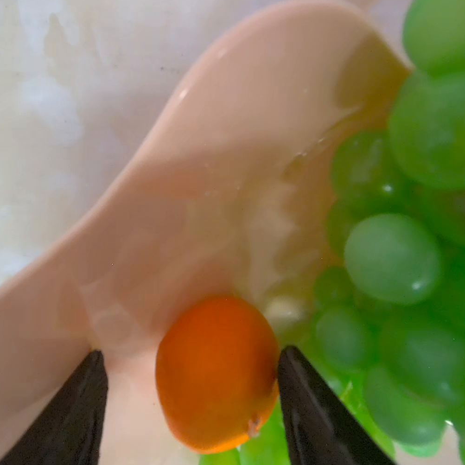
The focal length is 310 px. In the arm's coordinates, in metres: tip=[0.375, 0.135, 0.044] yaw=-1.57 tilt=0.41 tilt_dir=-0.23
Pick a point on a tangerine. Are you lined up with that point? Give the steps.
Tangerine: at (230, 416)
Going straight down, the gripper lands at: (195, 369)
Gap right in the image ≈ 0.008 m
Gap up in the image ≈ -0.006 m
Image right, in the arm's axes = (cos(yaw), sin(yaw)) = (cos(-1.57), sin(-1.57)) = (0.001, -1.000)
Image up, in the arm's axes = (-sin(yaw), cos(yaw)) = (1.000, 0.001)
Move = gap right · image right + gap up · image up = 0.008 · (0.001, -1.000) + (-0.006) · (1.000, 0.001) = (-0.006, -0.008) m
New position = tip + move = (0.375, 0.135) + (-0.006, -0.008) = (0.369, 0.127) m
Distance to move = √((-0.006)² + (-0.008)²) = 0.010 m
Lined up (within 0.02 m)? 0.010 < 0.02, so yes
